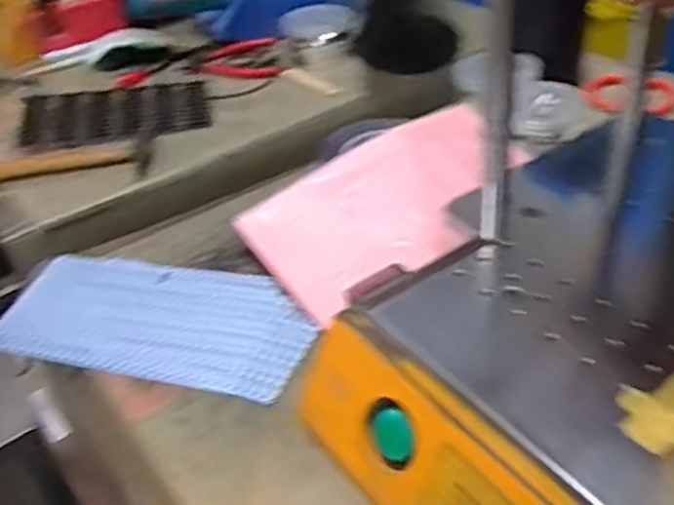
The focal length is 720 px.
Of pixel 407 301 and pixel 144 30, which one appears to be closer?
pixel 407 301

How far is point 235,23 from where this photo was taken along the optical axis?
1.13 meters

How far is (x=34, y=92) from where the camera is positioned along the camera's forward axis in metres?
0.95

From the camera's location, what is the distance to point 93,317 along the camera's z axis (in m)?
0.65

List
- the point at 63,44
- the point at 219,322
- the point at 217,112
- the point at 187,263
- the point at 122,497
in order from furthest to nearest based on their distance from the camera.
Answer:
the point at 63,44 > the point at 217,112 > the point at 187,263 > the point at 219,322 > the point at 122,497

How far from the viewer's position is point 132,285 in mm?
682

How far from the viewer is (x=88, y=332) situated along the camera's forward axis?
0.63 metres

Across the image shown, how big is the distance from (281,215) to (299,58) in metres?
0.44

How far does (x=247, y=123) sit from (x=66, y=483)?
1.531 feet

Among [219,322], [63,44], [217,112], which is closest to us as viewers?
[219,322]

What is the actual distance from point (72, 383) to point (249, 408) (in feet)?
0.55

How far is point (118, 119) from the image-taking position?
39.18 inches

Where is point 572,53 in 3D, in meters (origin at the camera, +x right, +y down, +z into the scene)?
(0.297, -0.252, 0.901)

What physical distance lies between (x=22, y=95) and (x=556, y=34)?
682 millimetres

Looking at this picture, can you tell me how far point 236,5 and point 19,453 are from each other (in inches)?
27.62

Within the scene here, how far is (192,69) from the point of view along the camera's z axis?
102.5cm

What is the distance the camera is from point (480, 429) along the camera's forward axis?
0.43 metres

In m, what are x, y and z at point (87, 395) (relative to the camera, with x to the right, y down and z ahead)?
(-0.207, 0.119, 0.612)

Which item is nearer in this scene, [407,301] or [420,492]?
[420,492]

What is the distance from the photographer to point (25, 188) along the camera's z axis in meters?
0.82

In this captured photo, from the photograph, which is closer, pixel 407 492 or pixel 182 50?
pixel 407 492

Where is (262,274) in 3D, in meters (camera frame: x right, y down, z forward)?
(-0.070, 0.021, 0.691)

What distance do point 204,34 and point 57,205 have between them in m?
0.44
